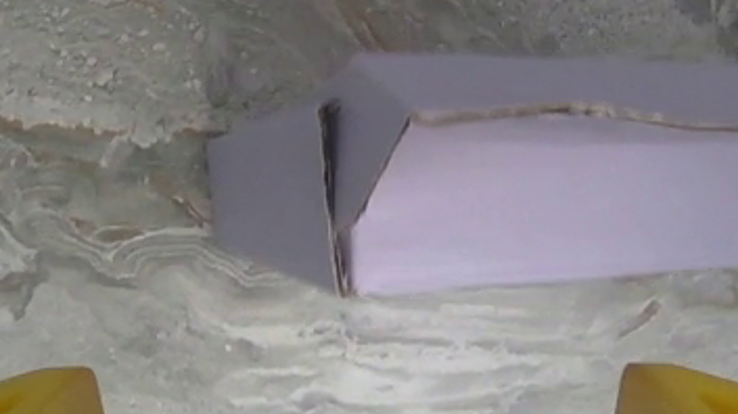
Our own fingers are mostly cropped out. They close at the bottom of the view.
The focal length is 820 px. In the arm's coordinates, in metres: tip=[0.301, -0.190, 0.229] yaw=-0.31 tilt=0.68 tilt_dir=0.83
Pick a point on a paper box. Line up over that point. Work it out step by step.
Paper box: pixel (649, 197)
Where the gripper would land: (166, 296)
Gap right in the image ≈ 0.090 m
Gap up in the image ≈ 0.029 m
Image right, in the arm's axes = (cos(yaw), sin(yaw)) = (cos(-0.31), sin(-0.31)) = (0.952, -0.305)
Image up, in the arm's axes = (-sin(yaw), cos(yaw)) = (0.305, 0.952)
Move = gap right × image right + gap up × image up = 0.090 × (0.952, -0.305) + 0.029 × (0.305, 0.952) = (0.095, 0.000) m
Target = tip + move = (0.301, -0.190) + (0.095, 0.000) = (0.396, -0.190) m
Distance to move = √(0.095² + 0.000²) = 0.095 m
Already lined up (within 0.02 m)? 0.095 ≥ 0.02, so no
